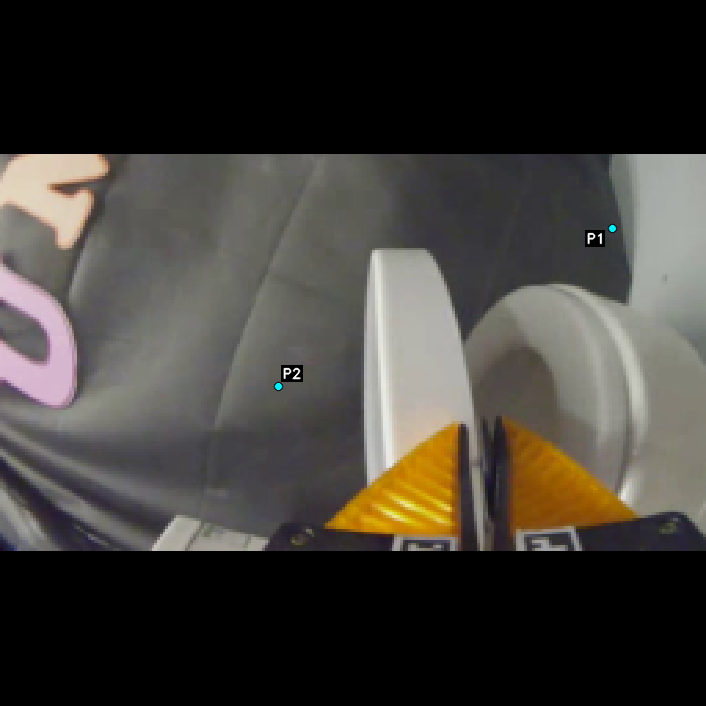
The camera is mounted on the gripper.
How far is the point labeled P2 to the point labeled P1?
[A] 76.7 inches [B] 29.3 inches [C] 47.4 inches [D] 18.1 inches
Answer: B
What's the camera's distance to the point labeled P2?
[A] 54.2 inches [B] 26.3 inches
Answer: B
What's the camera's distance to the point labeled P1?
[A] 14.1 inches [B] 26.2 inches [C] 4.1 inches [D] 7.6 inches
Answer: B
